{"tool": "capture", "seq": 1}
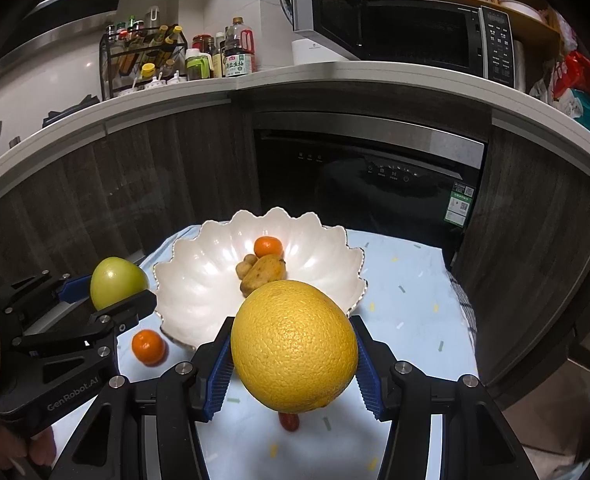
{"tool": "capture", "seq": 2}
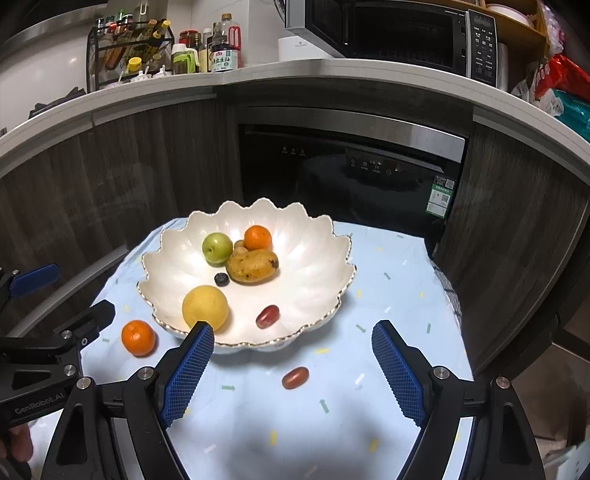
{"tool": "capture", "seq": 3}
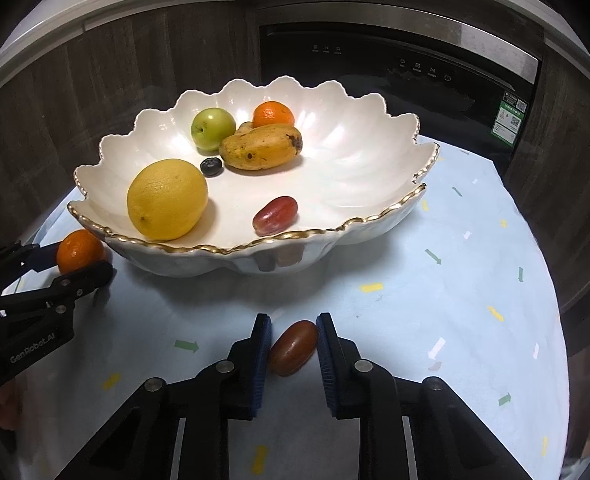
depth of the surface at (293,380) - 4 in
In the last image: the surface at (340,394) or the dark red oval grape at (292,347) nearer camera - The surface at (340,394)
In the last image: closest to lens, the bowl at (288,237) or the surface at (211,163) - The bowl at (288,237)
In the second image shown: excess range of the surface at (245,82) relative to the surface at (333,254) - 8 in
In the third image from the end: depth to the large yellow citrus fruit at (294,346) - 3 in
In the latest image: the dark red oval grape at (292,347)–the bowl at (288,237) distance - 2 in
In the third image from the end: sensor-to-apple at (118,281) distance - 5 in
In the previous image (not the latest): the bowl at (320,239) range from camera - 14 in
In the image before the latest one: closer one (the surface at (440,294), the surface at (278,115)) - The surface at (440,294)
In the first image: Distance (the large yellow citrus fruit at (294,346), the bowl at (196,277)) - 12 in
